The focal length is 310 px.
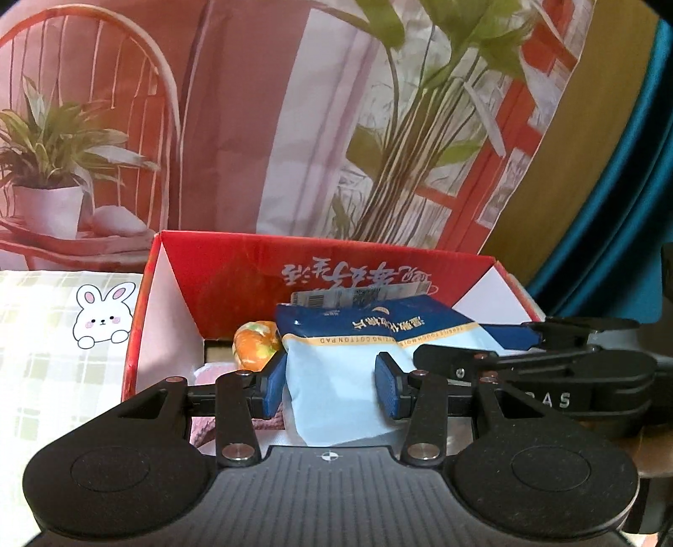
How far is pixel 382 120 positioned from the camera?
0.340 meters

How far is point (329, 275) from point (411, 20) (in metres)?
0.300

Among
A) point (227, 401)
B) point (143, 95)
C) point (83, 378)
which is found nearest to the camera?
point (227, 401)

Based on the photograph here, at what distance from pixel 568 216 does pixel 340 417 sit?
2.253ft

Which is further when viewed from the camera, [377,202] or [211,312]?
[377,202]

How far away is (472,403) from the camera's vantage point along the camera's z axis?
3.30 inches

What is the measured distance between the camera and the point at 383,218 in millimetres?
442

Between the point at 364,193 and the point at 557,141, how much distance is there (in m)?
0.366

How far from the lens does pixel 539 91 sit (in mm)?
312

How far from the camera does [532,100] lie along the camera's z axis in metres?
0.324

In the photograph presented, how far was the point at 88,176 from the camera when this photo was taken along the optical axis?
30.1 centimetres

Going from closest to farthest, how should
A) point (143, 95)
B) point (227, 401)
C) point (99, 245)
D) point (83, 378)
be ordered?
point (227, 401) < point (83, 378) < point (143, 95) < point (99, 245)

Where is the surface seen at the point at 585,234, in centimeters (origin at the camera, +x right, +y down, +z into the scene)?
(57.1, -9.7, 51.1)

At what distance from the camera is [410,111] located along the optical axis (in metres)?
0.334

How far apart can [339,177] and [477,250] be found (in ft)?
0.965

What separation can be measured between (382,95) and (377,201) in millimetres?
150

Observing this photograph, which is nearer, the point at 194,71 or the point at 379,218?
the point at 194,71

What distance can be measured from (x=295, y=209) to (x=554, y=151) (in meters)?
0.456

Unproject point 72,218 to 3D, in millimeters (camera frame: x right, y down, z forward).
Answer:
(-368, -85, 330)

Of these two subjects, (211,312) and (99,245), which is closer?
(211,312)

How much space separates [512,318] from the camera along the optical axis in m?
0.252

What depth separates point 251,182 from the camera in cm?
37.3

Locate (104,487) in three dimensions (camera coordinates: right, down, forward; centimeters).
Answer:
(-4.3, 4.1, 3.8)
